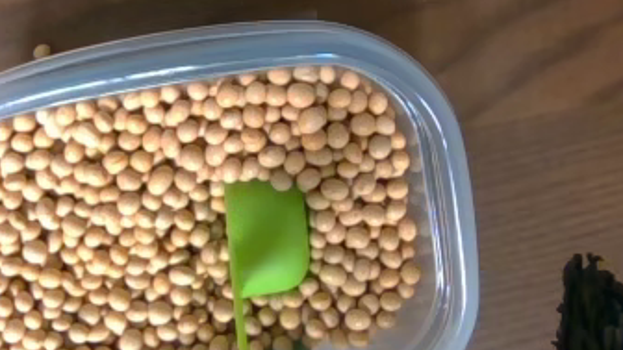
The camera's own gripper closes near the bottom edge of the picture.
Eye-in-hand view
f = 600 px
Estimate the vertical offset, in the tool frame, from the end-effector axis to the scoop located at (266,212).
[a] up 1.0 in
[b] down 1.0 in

b

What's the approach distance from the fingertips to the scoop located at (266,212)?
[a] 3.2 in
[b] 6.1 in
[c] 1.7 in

a

